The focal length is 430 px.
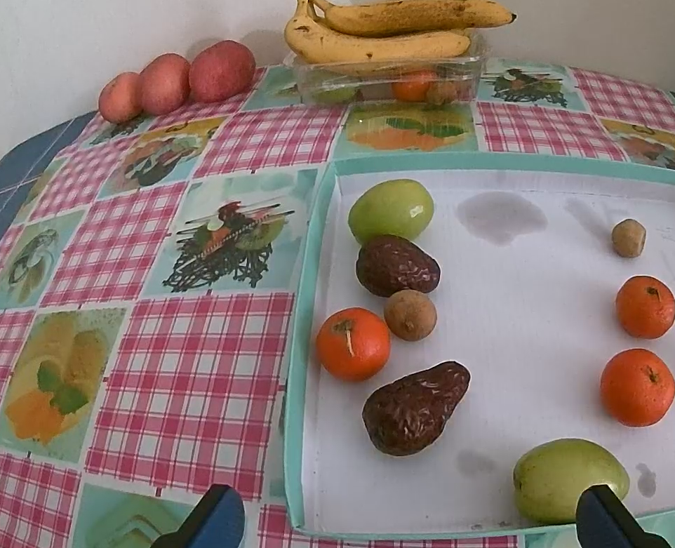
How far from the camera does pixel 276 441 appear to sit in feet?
0.642

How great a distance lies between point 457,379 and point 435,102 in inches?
10.84

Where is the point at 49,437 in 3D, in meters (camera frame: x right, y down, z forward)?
(-0.192, 0.090, 0.220)

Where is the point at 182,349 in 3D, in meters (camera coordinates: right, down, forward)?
(-0.093, 0.041, 0.241)

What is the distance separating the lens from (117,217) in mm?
346

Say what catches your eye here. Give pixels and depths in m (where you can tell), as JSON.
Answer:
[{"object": "dark avocado", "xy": [396, 267], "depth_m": 0.217}, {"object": "clear box", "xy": [388, 77]}, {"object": "small brown fruit", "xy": [410, 314], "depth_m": 0.201}, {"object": "green fruit", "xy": [571, 479], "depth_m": 0.129}]

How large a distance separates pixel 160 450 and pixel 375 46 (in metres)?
0.339

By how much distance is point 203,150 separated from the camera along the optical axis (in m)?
0.376

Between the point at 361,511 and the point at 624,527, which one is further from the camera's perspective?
the point at 361,511

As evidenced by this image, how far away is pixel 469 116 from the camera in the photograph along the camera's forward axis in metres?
0.347

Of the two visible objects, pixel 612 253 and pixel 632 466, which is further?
pixel 612 253

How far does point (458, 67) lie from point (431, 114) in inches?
1.99

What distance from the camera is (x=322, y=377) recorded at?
0.209 m

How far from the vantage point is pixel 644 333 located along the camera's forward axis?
17.8 centimetres

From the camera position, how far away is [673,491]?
0.138 m

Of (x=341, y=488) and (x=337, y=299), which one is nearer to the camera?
(x=341, y=488)

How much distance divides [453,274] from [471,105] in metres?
0.210

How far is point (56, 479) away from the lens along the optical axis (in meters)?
0.200
